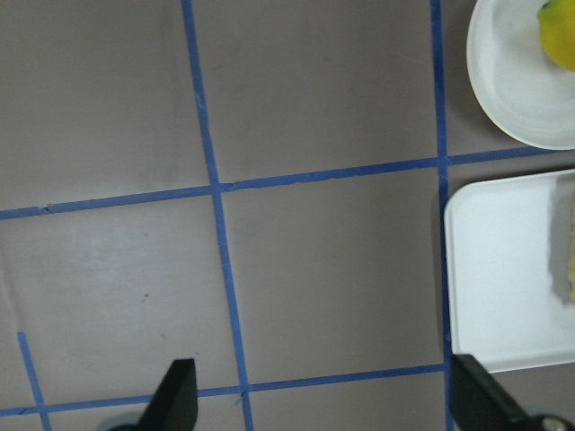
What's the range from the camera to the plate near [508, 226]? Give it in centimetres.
The estimated depth of the plate near [508, 226] from the camera is 44.9 centimeters.
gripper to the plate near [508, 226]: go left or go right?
Relative to my fingers, the plate near [508, 226] is on my right.
